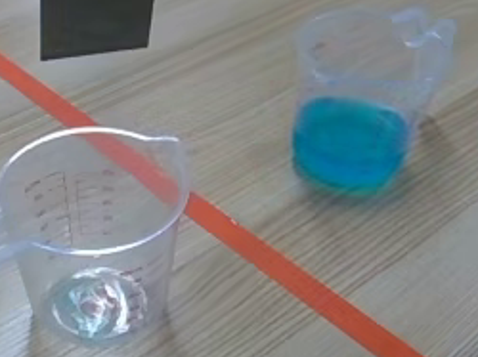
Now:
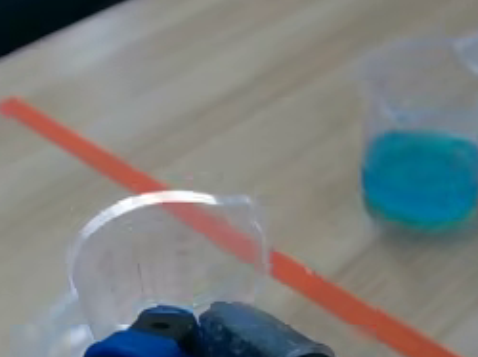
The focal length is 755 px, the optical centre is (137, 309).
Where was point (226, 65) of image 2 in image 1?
[179, 20]
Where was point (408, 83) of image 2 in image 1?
[345, 51]
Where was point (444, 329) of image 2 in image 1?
[351, 285]
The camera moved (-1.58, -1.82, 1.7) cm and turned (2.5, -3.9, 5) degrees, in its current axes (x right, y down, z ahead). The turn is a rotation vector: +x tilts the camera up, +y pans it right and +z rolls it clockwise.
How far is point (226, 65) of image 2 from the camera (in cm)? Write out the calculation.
Same point in image 1: (179, 20)
Lens distortion: small
Corrected for the turn = (179, 20) rotated by (-2.5, 3.9, -5) degrees = (206, 51)
Shift in x = 206 − 226 = -20 px
Pixels from centre = 206 − 137 = 69 px
Depth = (focal length × move right − pixels from centre × move ahead) ÷ shift = (755 × (-1.58) − 69 × 1.7) ÷ (-20) = (-1192.9 − 117.3) ÷ (-20) = -1310.2 ÷ (-20) = 65.5 cm
